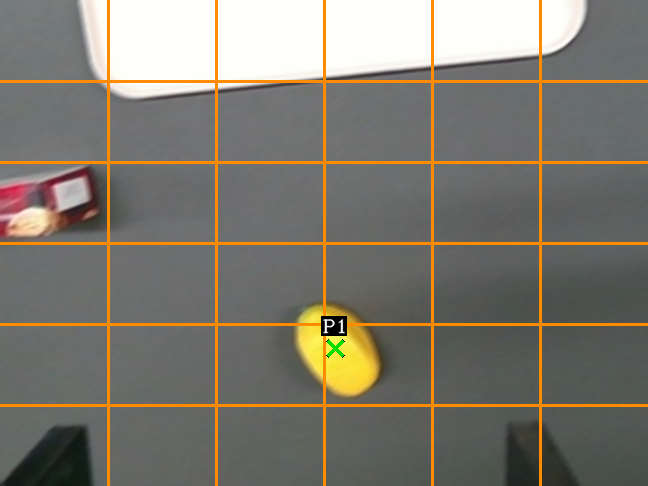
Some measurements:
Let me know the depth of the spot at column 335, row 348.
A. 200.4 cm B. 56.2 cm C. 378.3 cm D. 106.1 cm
B.

